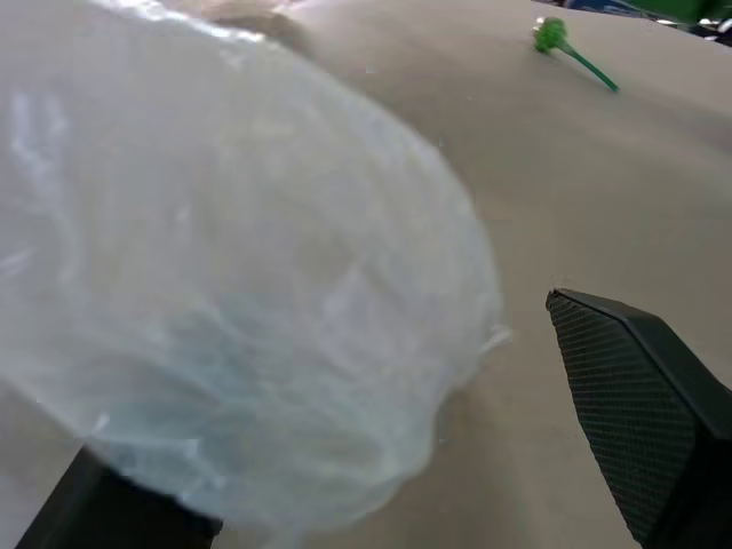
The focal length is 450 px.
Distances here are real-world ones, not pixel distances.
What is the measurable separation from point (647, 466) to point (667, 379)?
0.044 feet

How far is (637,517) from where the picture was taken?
0.07 m

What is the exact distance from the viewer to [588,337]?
0.08m

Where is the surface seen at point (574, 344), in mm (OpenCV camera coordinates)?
(41, 14, 87)

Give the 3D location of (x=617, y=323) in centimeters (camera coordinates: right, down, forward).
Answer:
(4.2, 0.8, 7.5)

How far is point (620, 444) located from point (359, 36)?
0.32 m

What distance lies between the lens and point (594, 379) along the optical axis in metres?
0.08

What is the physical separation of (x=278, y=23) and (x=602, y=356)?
0.34 meters

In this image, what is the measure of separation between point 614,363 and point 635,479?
0.70 inches

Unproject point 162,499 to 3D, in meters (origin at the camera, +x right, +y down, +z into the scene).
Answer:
(-0.029, 0.032, 0.062)

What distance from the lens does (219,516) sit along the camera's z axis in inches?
2.68

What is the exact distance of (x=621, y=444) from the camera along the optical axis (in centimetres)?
7.0

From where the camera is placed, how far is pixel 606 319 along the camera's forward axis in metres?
0.08

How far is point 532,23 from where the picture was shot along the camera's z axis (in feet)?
1.35

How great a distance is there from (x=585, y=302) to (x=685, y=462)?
0.113 ft

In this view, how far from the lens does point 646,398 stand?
65 millimetres

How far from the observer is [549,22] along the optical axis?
33.6 centimetres
